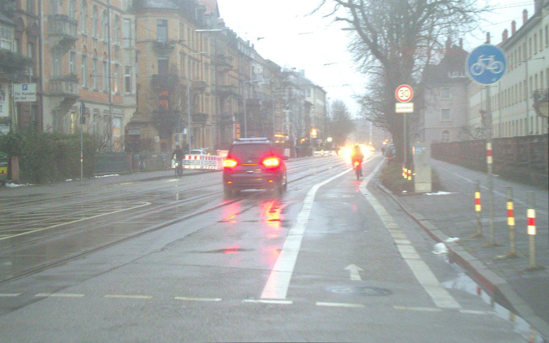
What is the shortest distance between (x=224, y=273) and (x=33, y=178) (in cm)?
3131

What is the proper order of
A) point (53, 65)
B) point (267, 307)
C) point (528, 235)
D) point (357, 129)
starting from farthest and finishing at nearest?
point (53, 65)
point (357, 129)
point (528, 235)
point (267, 307)

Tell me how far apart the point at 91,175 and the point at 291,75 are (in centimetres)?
1325

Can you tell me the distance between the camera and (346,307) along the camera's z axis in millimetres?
9602

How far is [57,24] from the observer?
6185cm

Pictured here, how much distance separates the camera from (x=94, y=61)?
70.1 metres

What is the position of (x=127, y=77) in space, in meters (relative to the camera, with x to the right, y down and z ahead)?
(-11.56, -7.13, 77.87)

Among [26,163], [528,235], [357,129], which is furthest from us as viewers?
[26,163]

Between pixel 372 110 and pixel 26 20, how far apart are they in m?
29.6

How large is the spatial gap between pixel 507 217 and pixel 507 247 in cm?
44

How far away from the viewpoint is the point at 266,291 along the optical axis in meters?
10.4

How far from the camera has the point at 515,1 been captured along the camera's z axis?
1400cm

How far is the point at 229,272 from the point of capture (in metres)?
12.0

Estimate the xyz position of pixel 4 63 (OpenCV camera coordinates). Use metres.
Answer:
(-13.46, -5.21, 49.17)

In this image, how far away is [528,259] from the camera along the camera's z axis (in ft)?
45.8

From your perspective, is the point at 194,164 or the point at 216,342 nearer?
the point at 216,342

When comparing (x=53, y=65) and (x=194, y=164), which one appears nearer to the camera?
(x=53, y=65)

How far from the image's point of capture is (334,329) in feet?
28.1

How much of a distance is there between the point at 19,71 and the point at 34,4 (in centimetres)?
916

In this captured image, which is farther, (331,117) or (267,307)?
(331,117)

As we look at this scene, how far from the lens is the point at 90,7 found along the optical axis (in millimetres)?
68941

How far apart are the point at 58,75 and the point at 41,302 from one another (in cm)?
5405

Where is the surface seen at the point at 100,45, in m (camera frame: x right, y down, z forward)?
(-12.50, -8.83, 71.03)
